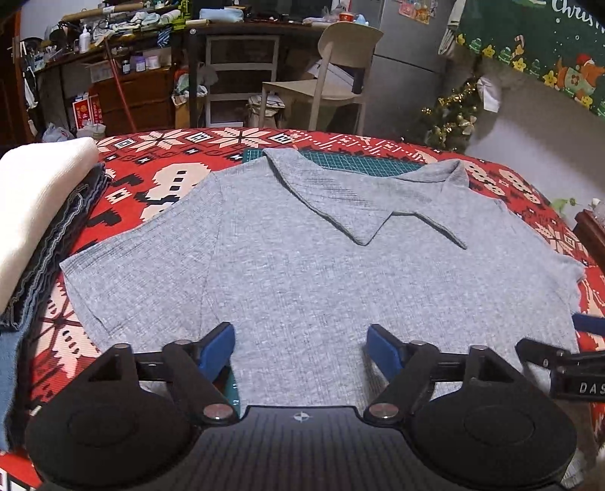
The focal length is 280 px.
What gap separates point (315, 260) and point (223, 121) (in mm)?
1806

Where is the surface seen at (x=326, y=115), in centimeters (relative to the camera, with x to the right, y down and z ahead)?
(13.7, -85.4, 145.5)

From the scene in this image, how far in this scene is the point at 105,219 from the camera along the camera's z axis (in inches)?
9.03

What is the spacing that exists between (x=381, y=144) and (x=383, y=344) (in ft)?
1.35

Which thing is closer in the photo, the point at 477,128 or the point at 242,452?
the point at 242,452

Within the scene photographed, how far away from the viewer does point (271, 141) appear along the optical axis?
0.39 meters

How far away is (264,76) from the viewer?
4.895 ft

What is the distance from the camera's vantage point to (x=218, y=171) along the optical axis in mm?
290

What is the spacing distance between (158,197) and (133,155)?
0.14 metres

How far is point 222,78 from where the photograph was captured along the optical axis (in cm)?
145.0

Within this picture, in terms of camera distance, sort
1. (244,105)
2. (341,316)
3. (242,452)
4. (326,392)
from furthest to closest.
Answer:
(244,105) > (341,316) > (326,392) > (242,452)

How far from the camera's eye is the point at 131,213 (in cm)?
24.1

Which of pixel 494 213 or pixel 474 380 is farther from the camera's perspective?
pixel 494 213

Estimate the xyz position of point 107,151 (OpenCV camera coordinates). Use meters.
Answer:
(-0.304, -0.177, 0.338)

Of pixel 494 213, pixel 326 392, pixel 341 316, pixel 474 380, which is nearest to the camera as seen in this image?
pixel 474 380

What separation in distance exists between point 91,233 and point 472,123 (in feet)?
5.50

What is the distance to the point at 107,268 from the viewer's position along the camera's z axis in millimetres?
186

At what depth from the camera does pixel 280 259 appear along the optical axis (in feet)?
0.71

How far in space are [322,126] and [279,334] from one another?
1.62m

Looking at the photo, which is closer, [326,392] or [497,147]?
[326,392]

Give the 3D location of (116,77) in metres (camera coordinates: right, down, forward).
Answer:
(-1.020, -1.028, 1.034)

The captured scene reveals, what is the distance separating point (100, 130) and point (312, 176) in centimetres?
171.3

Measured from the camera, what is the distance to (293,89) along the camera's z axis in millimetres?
958
